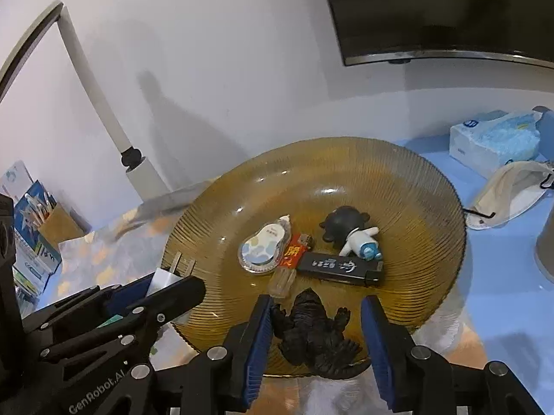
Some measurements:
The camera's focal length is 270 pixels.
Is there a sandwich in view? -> no
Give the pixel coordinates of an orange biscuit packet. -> The camera can't see the orange biscuit packet from here.
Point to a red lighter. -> (293,256)
